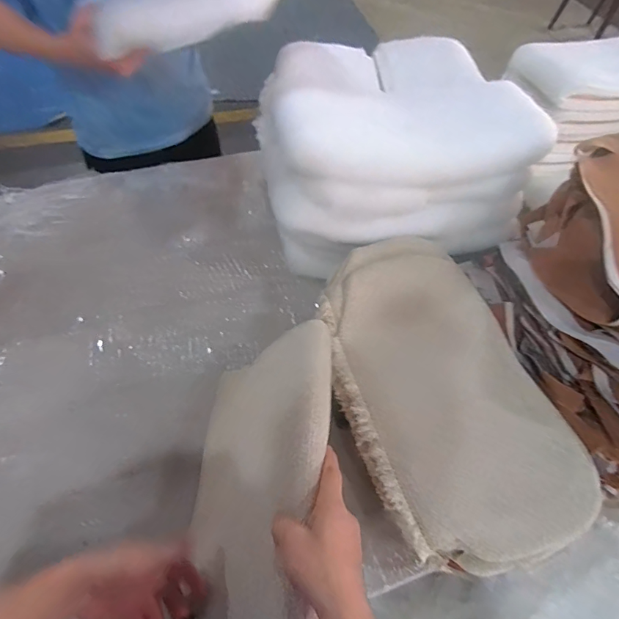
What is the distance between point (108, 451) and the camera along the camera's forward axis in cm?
65.3

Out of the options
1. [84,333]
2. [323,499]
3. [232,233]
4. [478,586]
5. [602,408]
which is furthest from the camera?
[232,233]

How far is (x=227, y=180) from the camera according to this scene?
1038 millimetres

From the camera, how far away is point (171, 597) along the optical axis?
0.49m

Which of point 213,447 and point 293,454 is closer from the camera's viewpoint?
point 293,454

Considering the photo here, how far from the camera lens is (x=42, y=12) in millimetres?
790

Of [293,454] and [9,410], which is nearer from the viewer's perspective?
[293,454]

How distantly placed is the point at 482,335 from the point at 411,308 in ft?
0.40

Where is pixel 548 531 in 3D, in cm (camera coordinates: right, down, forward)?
(29.5, 27.3, 50.0)

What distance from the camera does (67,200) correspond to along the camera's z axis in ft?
3.16

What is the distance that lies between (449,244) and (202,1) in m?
0.56

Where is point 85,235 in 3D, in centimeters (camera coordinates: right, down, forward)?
(-49.8, -16.5, 91.1)

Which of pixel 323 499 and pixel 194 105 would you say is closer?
pixel 323 499

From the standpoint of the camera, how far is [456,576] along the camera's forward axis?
70.7 cm

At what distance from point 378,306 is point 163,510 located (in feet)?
1.51

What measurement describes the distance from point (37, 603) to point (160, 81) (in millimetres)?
988

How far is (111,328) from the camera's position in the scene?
77.9cm

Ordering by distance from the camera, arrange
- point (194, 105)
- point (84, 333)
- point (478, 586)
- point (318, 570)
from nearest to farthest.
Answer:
point (318, 570) < point (478, 586) < point (84, 333) < point (194, 105)

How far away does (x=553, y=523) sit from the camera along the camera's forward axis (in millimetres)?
504

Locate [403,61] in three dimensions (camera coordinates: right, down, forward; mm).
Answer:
(198, -520, 873)

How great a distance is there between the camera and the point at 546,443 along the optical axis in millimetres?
571

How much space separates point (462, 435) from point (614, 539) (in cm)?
27.4

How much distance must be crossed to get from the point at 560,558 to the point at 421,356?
36.7 centimetres
